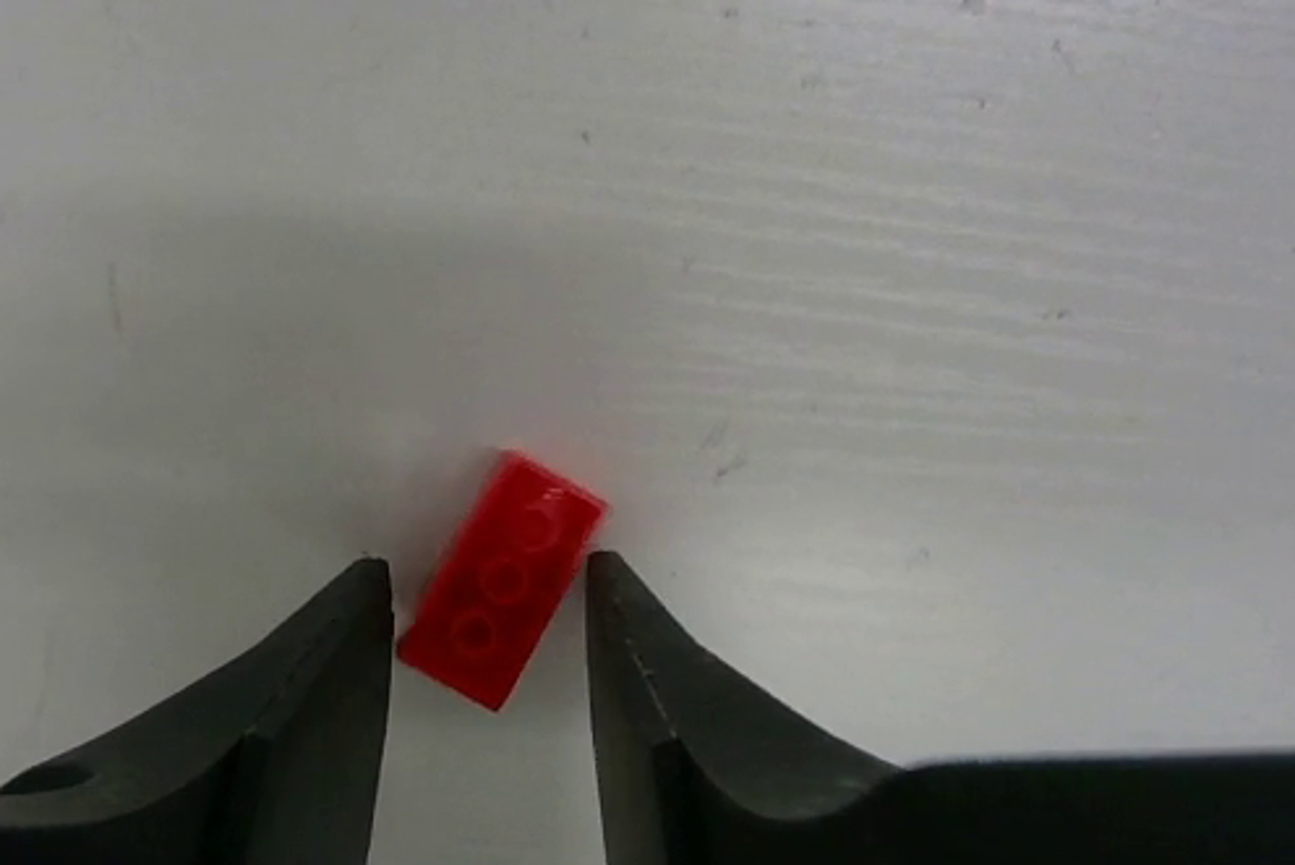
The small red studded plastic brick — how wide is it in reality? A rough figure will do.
17 mm
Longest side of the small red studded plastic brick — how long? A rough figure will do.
33 mm
